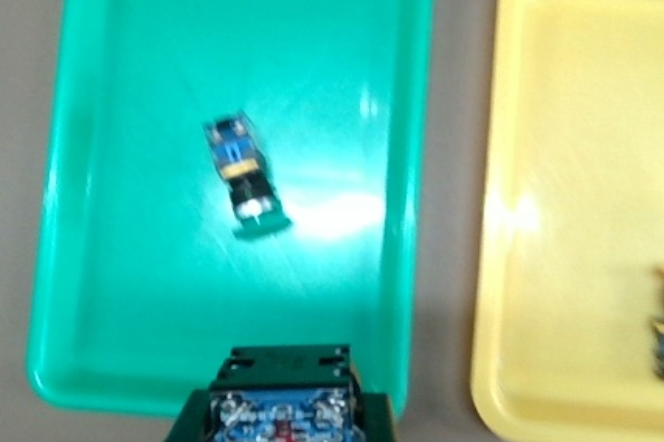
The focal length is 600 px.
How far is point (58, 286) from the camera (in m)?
0.410
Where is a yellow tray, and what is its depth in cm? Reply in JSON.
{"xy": [658, 106], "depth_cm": 41.5}
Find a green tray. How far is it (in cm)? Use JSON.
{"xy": [199, 22], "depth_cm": 43.1}
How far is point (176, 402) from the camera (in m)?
0.395
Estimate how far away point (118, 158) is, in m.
0.429
